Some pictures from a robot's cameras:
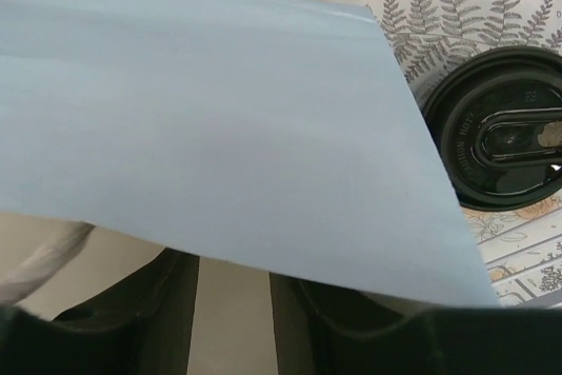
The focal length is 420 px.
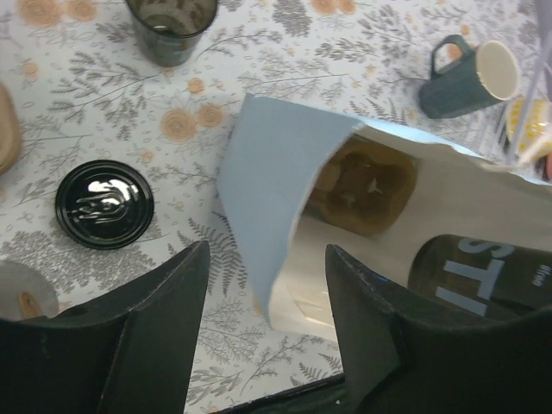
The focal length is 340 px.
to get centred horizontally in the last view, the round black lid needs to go right.
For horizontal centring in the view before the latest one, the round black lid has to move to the left.
